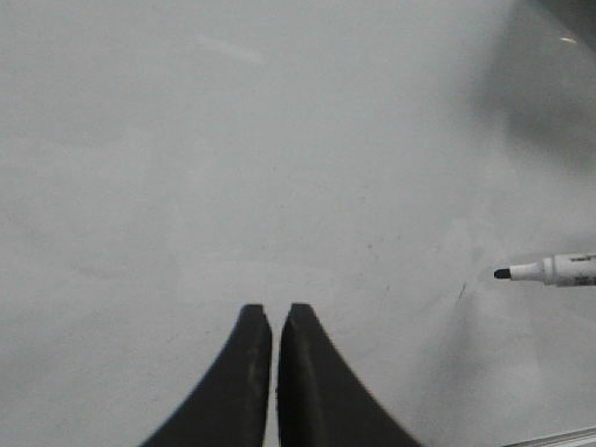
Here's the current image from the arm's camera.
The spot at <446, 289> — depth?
Around 28.0 centimeters.
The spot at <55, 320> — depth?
Around 19.0 centimeters.
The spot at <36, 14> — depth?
Around 14.9 centimeters.
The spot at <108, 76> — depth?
Around 16.4 centimeters.
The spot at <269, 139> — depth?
Around 19.7 centimeters.
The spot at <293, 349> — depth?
Around 9.4 centimeters.
